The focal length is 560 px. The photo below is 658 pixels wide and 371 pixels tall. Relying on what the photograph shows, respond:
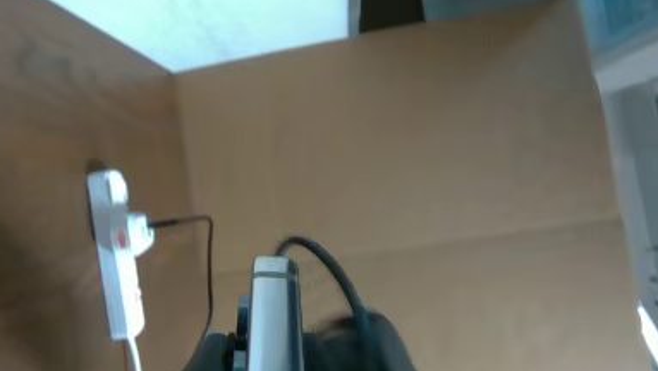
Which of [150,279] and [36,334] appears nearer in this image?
[36,334]

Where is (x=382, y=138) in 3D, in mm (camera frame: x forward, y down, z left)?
(1049, -88, -95)

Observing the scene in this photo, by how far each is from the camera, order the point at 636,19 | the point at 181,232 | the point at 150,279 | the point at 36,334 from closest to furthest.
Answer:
the point at 36,334
the point at 150,279
the point at 181,232
the point at 636,19

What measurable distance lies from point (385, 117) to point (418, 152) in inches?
3.40

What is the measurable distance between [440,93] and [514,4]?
0.202m

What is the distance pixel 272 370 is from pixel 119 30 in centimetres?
80.2

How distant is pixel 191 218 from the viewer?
104.4cm

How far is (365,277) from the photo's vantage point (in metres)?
1.052

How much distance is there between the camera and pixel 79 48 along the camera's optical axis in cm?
68.2

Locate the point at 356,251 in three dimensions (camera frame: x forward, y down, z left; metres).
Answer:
(1.054, 0.122, -0.047)

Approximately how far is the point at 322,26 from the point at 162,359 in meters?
0.604

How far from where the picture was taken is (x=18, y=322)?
47.6 cm

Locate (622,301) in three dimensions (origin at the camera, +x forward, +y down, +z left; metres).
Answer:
(1.017, 0.197, -0.496)

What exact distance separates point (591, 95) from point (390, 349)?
33.57 inches

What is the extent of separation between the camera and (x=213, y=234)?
3.532 feet

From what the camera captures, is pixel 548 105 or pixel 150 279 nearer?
pixel 150 279

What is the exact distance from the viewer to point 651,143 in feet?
9.815

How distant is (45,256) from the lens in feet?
1.758

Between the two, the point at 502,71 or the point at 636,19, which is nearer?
the point at 502,71

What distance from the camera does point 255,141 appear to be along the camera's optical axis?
1072mm

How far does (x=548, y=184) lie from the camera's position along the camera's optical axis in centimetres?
102.5

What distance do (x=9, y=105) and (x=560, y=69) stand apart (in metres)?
0.884

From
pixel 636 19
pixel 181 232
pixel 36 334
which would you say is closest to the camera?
pixel 36 334
